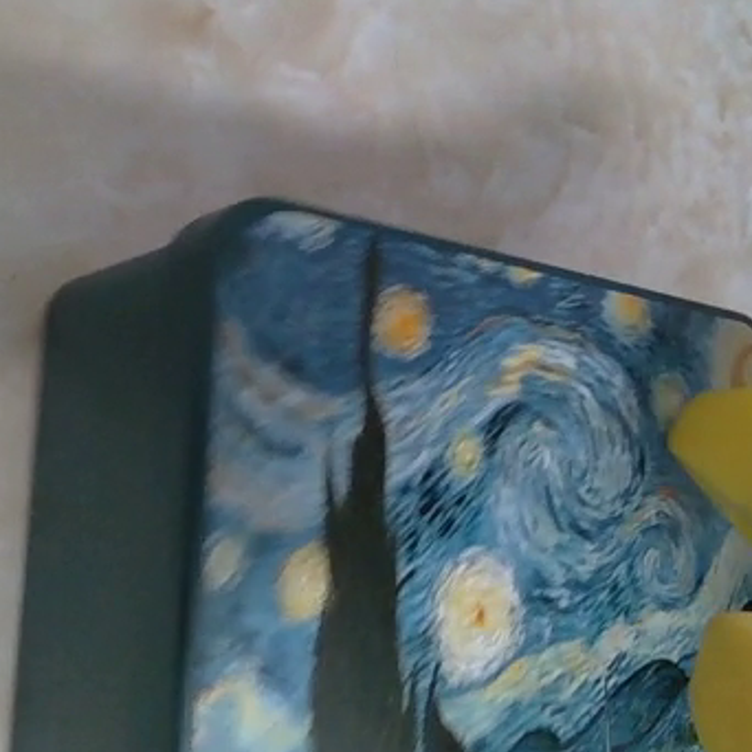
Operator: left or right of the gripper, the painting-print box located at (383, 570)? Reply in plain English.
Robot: Right, no doubt.
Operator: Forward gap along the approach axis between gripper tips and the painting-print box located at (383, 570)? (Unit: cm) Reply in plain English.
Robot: 4.3 centimeters or so.
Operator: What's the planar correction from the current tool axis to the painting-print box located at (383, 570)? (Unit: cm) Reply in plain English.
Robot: Shift 2.0 centimeters to the right and 2.6 centimeters down.
